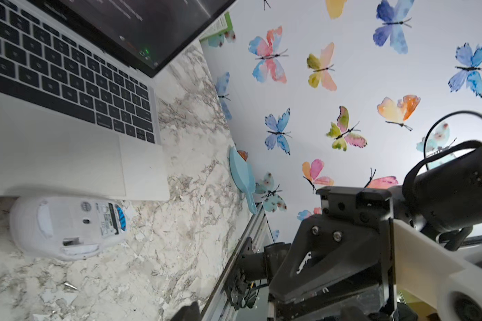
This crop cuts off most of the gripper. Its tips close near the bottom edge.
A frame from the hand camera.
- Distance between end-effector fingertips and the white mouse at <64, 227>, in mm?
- 236 millimeters
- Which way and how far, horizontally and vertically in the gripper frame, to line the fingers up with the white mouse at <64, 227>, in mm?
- left 198 millimeters / down 45 millimeters
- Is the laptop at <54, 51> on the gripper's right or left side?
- left
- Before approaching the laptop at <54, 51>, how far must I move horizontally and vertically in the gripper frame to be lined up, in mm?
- left 260 millimeters / up 100 millimeters
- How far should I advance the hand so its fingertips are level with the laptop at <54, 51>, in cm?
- 25.7 centimeters
